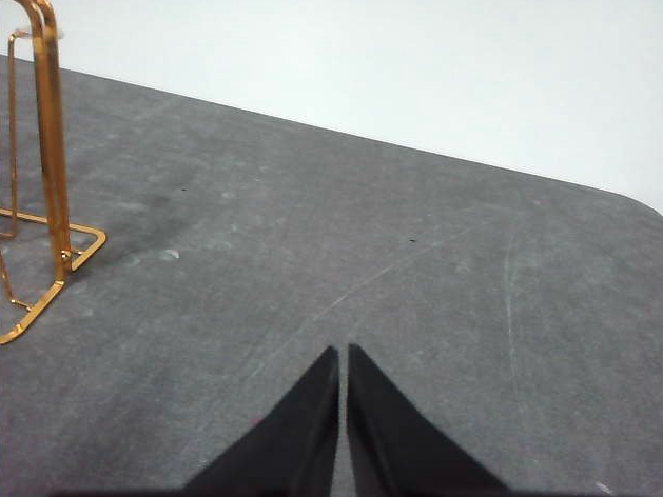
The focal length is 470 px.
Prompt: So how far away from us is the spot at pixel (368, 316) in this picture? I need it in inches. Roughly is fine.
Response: 14 inches

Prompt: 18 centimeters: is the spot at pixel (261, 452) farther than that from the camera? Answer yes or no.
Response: no

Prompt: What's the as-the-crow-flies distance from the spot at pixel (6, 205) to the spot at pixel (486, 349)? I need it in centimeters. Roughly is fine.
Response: 39 centimeters

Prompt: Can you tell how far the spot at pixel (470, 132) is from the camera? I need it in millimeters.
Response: 669 millimeters

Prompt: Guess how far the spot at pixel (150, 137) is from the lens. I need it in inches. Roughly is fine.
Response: 22 inches

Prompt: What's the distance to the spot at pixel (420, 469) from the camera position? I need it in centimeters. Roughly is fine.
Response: 7 centimeters

